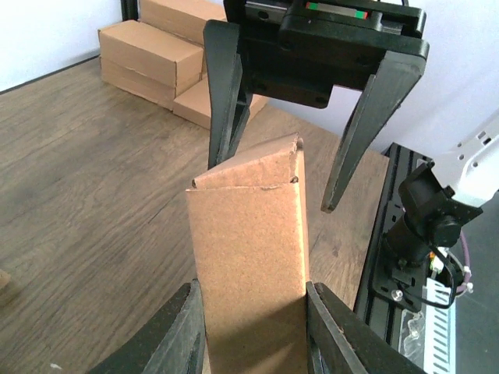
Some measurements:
Checking: how far is the paper box at column 136, row 46 from my camera right now, in cm? Roughly is fine. Digits only. 57
I need the length of the paper box at column 136, row 46. Report lengths in cm. Roughly is fine. Digits only. 20
